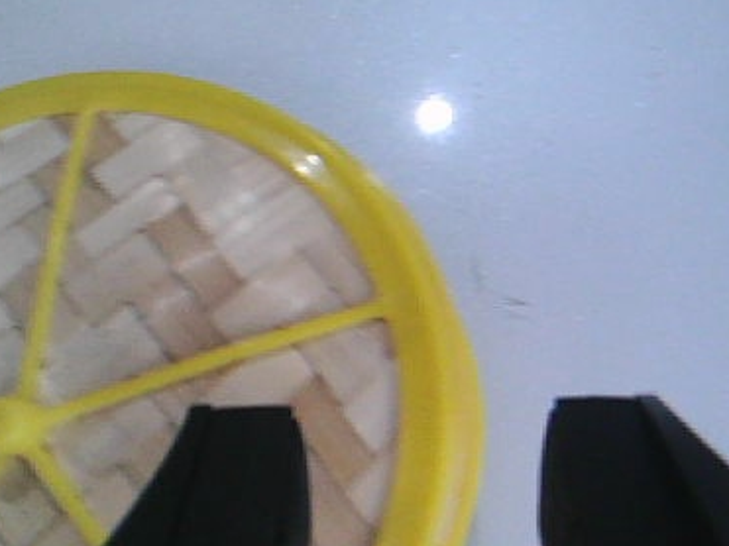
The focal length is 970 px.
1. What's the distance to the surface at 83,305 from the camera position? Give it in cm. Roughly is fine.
27
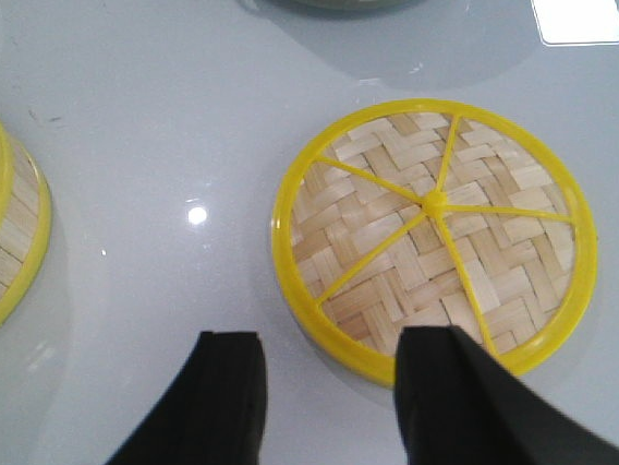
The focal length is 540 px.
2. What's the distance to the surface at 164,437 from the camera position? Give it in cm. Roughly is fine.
8
